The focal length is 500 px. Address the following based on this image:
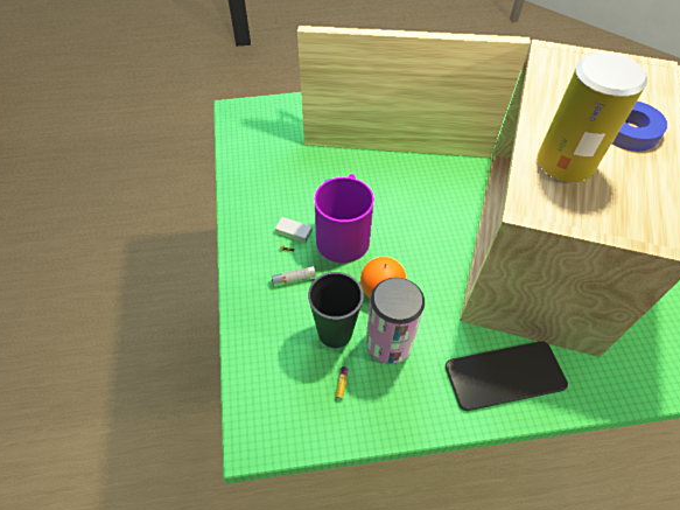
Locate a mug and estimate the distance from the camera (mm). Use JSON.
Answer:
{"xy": [343, 205], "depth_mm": 807}

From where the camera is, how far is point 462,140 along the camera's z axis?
2.960 ft

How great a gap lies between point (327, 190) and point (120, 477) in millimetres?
1111

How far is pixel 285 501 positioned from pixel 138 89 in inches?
77.46

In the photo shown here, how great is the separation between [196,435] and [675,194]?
131.3 centimetres

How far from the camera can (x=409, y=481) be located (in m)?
1.373

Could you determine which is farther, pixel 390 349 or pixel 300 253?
pixel 300 253

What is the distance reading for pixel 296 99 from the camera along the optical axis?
1025 mm

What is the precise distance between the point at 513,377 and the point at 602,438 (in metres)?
1.012

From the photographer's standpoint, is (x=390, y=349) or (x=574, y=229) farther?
(x=390, y=349)

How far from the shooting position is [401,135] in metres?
0.906

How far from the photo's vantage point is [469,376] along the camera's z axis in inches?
26.41

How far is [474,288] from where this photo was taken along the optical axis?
0.660 m

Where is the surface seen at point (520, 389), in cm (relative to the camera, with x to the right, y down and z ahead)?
(23.7, 17.7, 66.1)

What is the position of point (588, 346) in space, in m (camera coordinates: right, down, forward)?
(0.335, 0.123, 0.686)

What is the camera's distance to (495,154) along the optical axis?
910 mm

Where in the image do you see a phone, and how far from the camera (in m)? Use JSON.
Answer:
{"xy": [505, 376], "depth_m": 0.672}

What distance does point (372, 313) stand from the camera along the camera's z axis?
0.613m

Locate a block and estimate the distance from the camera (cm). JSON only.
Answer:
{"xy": [293, 230], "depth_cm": 80.9}
